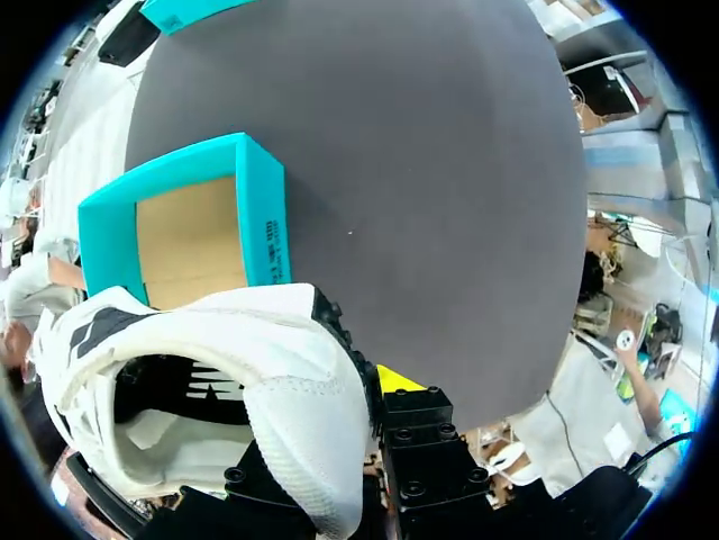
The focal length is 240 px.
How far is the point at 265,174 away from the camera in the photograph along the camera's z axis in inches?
8.54

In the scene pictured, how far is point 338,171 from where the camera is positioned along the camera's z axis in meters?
0.298

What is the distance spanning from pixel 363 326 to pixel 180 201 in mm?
349

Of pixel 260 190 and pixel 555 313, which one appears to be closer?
pixel 260 190

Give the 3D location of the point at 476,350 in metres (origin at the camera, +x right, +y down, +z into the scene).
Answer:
(0.227, 0.142, 0.396)

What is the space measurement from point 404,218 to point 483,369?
34.5cm

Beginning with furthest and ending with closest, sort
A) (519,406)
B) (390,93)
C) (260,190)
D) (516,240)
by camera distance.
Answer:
(519,406) > (516,240) > (390,93) > (260,190)

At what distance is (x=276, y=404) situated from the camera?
0.054 m

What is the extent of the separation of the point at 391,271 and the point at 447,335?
0.157 meters

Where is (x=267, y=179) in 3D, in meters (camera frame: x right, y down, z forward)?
(-0.094, -0.101, 0.224)

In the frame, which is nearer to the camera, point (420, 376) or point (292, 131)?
point (292, 131)

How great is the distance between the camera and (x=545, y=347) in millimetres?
424

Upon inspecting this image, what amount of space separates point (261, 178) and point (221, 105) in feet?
0.680

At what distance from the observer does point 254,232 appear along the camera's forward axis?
0.188m

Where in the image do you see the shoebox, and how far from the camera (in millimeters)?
(264, 215), 216 millimeters

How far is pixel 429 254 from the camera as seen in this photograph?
0.339m

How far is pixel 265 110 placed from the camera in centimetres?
26.3

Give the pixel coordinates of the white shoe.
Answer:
[226, 384]

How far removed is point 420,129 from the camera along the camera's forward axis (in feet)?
0.949
